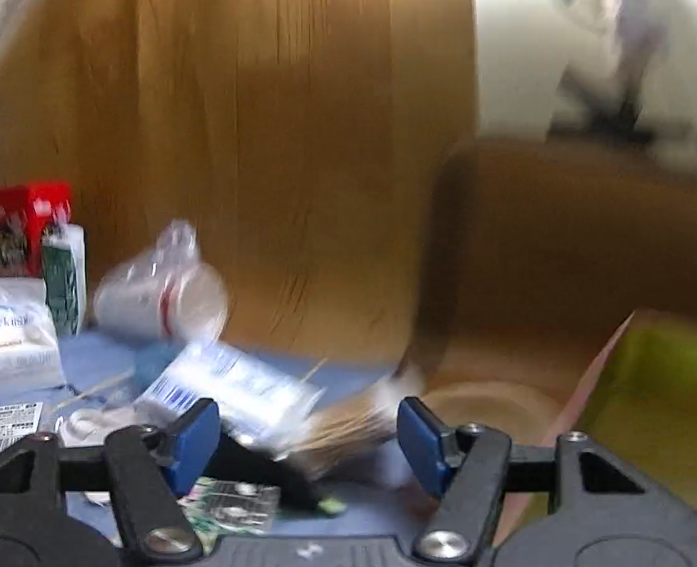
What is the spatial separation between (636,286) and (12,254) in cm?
70.4

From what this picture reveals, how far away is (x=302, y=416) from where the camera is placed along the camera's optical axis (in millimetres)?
306

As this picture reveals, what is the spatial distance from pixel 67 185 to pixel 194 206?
0.232 metres

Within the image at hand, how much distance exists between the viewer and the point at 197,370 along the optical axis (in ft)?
1.015

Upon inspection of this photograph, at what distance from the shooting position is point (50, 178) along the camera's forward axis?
0.583m

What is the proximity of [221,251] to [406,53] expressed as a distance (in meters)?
0.308

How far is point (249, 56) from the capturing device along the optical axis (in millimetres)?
476

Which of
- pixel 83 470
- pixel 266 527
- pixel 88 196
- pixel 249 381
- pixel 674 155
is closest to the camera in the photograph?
pixel 83 470

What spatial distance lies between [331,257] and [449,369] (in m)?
0.173

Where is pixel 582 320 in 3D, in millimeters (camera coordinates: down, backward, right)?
(33, -391, 219)

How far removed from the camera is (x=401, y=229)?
47.6cm

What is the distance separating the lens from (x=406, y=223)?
18.66 inches

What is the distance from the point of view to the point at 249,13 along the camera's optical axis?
464 millimetres

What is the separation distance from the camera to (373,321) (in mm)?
496

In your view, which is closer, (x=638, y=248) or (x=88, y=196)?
(x=638, y=248)

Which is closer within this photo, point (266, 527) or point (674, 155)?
point (266, 527)

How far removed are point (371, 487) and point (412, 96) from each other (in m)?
0.366

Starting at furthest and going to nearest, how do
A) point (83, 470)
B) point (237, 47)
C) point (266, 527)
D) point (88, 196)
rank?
point (88, 196) → point (237, 47) → point (266, 527) → point (83, 470)

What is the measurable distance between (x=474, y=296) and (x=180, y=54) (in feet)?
1.460

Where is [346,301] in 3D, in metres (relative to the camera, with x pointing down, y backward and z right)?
(0.020, -0.504, -0.002)

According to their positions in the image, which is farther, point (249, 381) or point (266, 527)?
point (249, 381)

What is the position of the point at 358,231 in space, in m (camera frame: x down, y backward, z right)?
(-0.055, -0.488, 0.011)

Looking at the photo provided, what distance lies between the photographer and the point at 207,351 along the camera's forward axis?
332 millimetres
